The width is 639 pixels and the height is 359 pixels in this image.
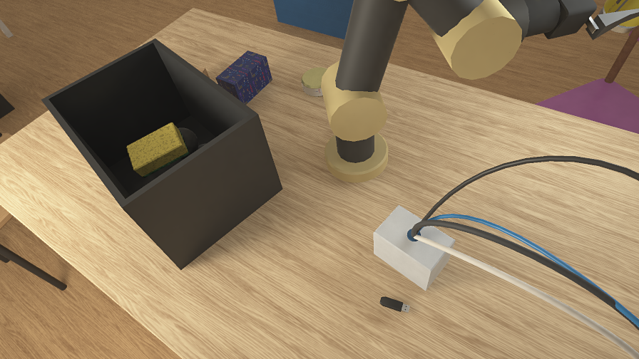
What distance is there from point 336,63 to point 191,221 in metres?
0.394

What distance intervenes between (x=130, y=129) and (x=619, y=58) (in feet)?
5.191

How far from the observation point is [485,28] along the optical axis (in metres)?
0.542

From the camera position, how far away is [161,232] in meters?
0.657

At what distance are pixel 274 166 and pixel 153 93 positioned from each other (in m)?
0.375

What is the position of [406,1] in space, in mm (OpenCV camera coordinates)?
(126, -258, 560)

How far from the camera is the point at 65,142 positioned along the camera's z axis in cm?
101.8

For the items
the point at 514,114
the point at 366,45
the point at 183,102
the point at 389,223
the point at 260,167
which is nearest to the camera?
the point at 366,45

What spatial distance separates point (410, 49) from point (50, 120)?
200.6cm

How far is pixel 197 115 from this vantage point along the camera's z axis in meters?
0.961

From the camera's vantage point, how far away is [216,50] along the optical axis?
1.196 metres

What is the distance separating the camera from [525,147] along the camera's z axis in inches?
32.65

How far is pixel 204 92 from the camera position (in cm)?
78.9

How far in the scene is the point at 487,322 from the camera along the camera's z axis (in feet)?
2.048

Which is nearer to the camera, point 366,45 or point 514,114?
point 366,45

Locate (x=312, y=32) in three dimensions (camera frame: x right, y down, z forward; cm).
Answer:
(-4.7, -102.2, 268.7)

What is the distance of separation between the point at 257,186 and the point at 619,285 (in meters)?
0.650

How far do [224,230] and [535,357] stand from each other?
57.5cm

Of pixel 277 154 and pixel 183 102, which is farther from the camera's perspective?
pixel 183 102

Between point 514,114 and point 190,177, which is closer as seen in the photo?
point 190,177

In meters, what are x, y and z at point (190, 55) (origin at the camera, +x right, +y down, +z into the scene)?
(-0.401, -0.385, 1.198)

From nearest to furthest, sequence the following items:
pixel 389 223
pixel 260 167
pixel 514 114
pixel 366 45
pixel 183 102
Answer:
pixel 366 45
pixel 389 223
pixel 260 167
pixel 514 114
pixel 183 102

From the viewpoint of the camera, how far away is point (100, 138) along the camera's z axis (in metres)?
0.882
